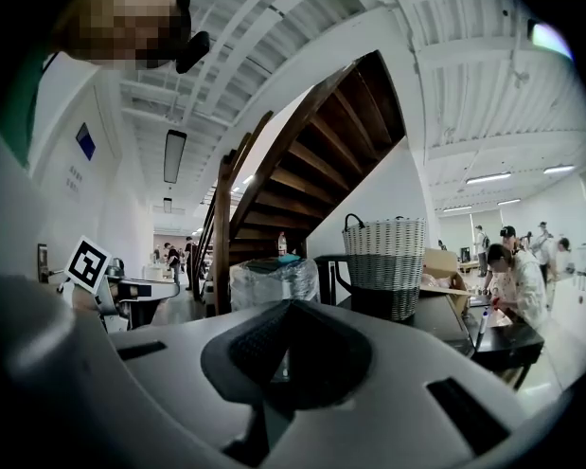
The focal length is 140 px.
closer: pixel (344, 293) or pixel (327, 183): pixel (344, 293)
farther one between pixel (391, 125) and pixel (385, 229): pixel (391, 125)
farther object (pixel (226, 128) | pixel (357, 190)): pixel (357, 190)
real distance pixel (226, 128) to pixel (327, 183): 142 cm
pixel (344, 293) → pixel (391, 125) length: 202 cm
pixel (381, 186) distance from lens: 164 cm
